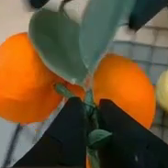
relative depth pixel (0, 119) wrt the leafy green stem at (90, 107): 0.307 meters
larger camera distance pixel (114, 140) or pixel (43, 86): Pixel (43, 86)
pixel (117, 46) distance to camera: 0.477 meters
